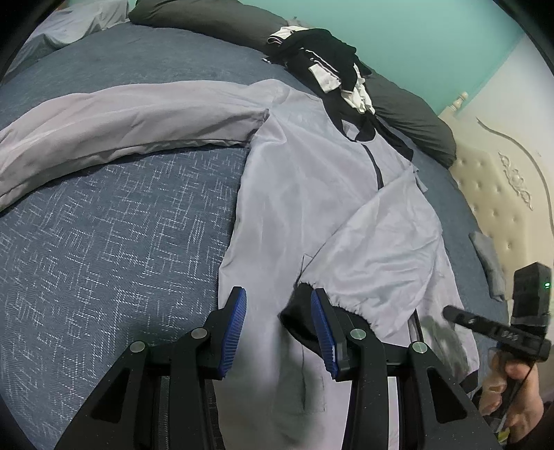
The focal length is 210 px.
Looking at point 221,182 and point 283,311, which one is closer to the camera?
point 283,311

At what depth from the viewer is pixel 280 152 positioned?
204 mm

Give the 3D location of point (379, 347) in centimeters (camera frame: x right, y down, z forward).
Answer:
(3.7, 4.1, 6.4)

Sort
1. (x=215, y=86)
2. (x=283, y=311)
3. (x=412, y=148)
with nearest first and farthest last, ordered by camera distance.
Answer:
(x=283, y=311)
(x=215, y=86)
(x=412, y=148)

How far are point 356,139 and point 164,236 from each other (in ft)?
1.49

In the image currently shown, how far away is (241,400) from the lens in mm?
102

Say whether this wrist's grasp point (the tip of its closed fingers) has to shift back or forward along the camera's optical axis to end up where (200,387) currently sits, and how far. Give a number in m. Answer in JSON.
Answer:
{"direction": "back", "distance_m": 0.082}

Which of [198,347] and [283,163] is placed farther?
[283,163]

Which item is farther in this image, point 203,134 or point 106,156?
point 203,134

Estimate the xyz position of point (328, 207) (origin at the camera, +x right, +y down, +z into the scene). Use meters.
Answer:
(0.055, -0.030, 0.234)

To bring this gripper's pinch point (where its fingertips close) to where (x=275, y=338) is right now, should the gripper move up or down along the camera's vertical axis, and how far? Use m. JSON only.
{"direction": "down", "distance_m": 0.036}

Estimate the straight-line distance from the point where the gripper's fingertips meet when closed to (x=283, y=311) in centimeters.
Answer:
2.8

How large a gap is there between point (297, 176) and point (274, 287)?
0.383ft

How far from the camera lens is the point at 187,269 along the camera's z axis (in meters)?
0.14

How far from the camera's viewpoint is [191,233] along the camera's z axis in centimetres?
15.8

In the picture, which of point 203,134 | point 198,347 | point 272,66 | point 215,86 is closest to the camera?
point 198,347

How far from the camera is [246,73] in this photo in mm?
389

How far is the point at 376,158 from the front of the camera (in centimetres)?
42.5

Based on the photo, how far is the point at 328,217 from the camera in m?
0.23

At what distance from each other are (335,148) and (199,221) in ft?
0.77

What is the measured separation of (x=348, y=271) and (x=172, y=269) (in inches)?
6.36

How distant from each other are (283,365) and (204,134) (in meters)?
0.21

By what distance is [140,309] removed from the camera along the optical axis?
0.11 metres

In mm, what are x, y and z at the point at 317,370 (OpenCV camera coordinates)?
(29, 104, 137)

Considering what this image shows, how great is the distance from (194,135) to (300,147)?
0.12 meters

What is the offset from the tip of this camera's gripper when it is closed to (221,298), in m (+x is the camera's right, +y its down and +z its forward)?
(-0.038, 0.008, 0.003)

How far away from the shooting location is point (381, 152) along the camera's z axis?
0.45 meters
